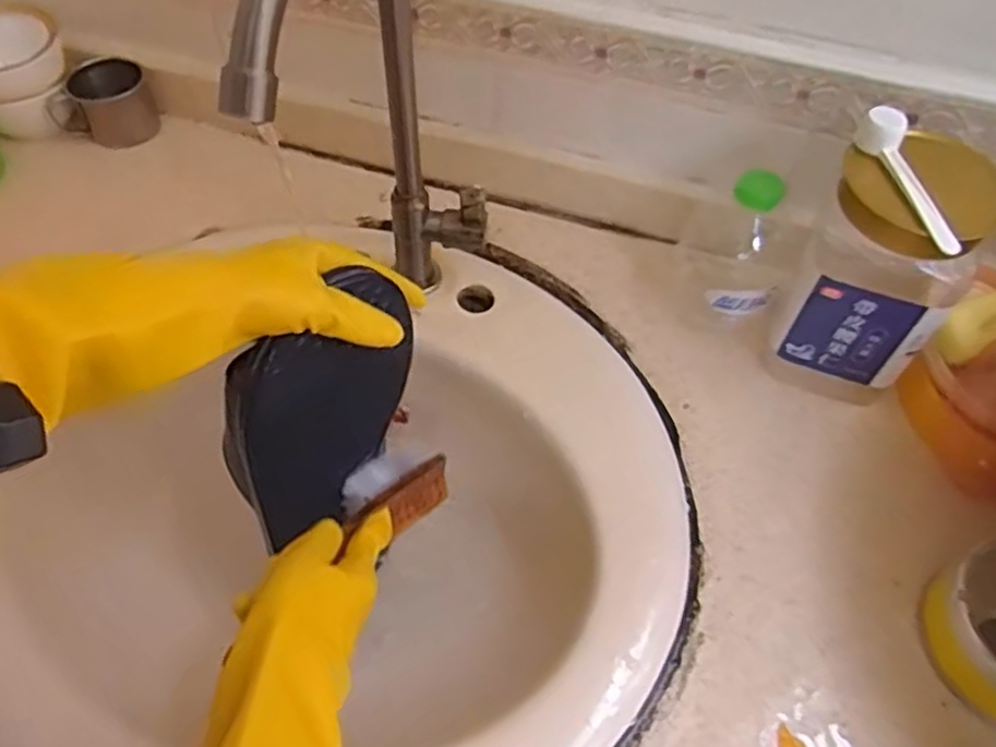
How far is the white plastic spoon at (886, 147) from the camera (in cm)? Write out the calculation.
Edge pixels: (861, 123), (963, 249)
Real span parallel to the image plane ≈ 9.6 cm
Span in pixels = √((963 - 861)² + (249 - 123)²) = 162 px
Focal length ≈ 760 px
Distance = focal length · real span / span in pixels = 760 · 9.6 / 162 = 45.0 cm
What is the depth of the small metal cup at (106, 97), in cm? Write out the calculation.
Edge pixels: (63, 123), (161, 123)
Real span parallel to the image plane ≈ 8.8 cm
Span in pixels = 161 - 63 = 98 px
Distance = focal length · real span / span in pixels = 760 · 8.8 / 98 = 68.2 cm
